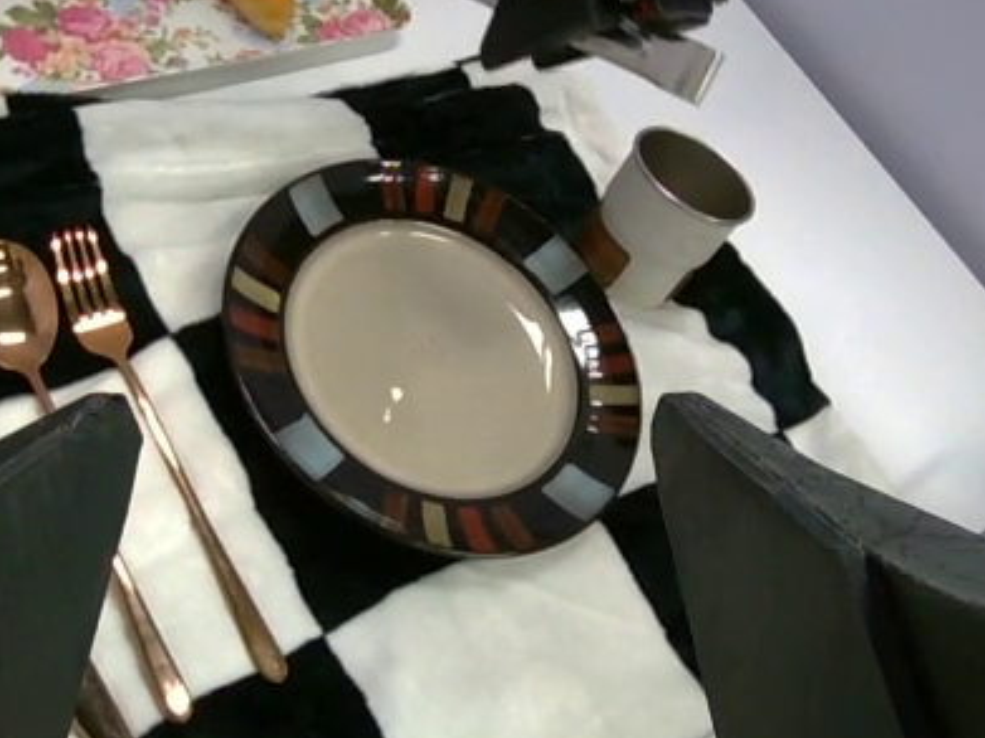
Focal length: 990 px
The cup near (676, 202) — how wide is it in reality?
Approximately 0.069m

